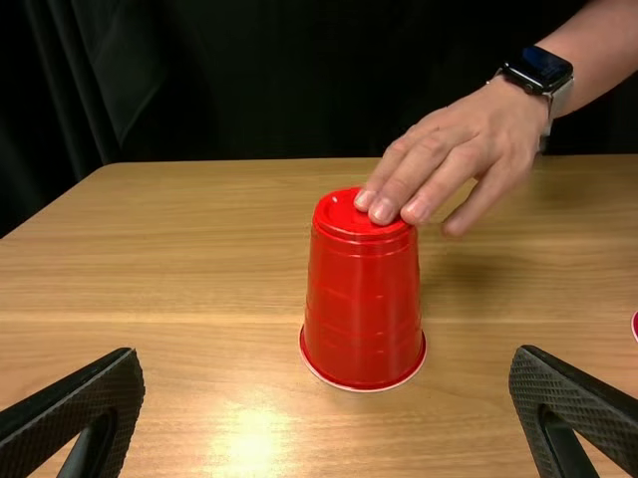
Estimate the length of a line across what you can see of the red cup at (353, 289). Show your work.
Real size ≈ 7.0 cm
Edges: (308, 289), (419, 289)
Size in the image = 419 - 308 = 111 px
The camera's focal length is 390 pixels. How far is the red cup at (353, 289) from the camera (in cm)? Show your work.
Distance = focal length * real size / size in the image = 390 * 7.0 / 111 = 24.6 cm
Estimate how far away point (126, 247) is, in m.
0.420
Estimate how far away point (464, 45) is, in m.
0.569
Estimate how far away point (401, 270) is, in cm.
23.0
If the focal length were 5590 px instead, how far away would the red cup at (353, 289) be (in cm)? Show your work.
Distance = focal length * real size / size in the image = 5590 * 7.0 / 111 = 352.5 cm
